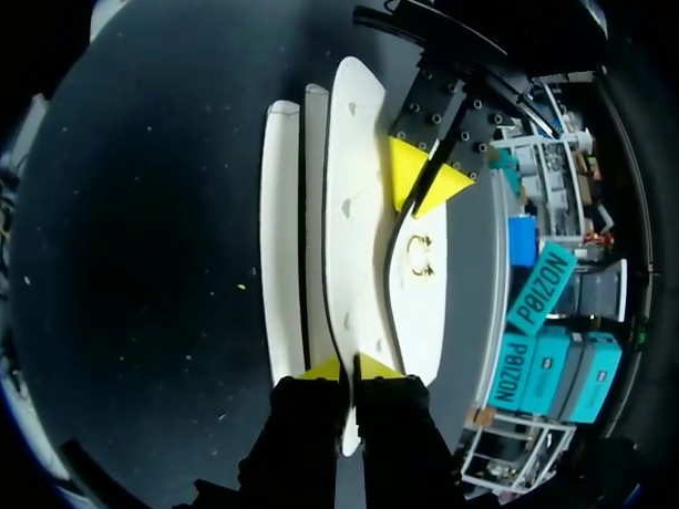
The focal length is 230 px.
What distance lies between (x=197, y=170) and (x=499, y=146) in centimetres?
302.8

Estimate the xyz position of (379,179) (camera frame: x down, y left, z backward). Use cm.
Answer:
(-3.9, -2.1, -11.8)

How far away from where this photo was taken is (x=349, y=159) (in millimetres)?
97

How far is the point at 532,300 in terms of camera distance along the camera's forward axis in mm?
632

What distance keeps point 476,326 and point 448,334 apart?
0.165 meters

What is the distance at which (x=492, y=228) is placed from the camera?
47.2cm

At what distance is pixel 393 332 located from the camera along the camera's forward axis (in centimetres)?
12.9

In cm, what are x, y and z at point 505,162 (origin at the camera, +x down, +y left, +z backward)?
(-90.2, -154.7, -168.5)

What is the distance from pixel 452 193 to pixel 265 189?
0.335 ft

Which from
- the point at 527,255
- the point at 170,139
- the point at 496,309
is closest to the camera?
the point at 170,139

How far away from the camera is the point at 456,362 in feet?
1.050

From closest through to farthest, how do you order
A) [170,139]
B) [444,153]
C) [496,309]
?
[170,139] → [444,153] → [496,309]

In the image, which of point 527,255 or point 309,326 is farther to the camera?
point 527,255

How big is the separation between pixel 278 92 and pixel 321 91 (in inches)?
1.33

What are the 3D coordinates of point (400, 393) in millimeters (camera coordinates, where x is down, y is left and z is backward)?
(49, -21, -71)

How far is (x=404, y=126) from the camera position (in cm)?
10.3

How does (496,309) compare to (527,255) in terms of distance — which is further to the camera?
(496,309)

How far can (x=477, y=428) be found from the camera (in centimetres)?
208.5

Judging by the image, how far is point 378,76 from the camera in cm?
18.7

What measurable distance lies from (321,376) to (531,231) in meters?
0.925

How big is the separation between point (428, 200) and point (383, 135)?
1.80 inches

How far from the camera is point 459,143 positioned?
0.103 metres

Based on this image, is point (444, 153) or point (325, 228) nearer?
point (325, 228)
